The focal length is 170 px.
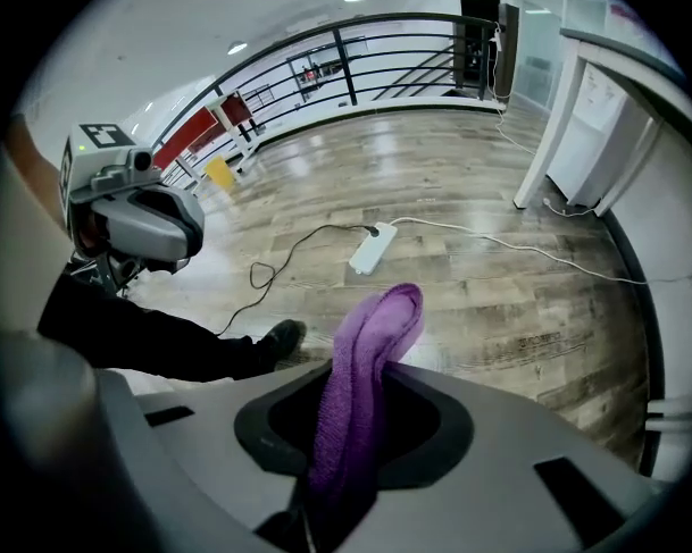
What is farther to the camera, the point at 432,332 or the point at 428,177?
the point at 428,177

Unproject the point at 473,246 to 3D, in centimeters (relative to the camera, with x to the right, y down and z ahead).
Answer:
(46.7, -11.1, 53.6)

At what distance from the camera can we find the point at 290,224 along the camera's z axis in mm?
858

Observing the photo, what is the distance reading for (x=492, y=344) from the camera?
0.389m

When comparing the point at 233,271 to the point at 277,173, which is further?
the point at 277,173

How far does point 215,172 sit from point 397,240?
1.816 m

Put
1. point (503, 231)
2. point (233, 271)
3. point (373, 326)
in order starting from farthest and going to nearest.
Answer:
1. point (233, 271)
2. point (503, 231)
3. point (373, 326)

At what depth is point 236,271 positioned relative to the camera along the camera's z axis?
0.825 metres

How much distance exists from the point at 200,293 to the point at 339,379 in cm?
115.6

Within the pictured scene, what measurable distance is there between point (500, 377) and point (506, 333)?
0.135 metres

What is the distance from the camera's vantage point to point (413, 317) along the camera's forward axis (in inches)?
3.94

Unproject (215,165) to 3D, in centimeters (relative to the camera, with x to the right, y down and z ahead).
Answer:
(-125.4, -105.4, 126.0)

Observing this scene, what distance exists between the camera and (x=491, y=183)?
0.637 meters

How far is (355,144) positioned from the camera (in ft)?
3.608

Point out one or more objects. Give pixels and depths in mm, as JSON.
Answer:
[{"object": "folded purple fabric cloth", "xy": [382, 320], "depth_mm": 103}]

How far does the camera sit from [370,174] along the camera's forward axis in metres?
0.871

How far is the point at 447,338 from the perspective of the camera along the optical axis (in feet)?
1.449

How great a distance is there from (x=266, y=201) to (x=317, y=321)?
0.912m
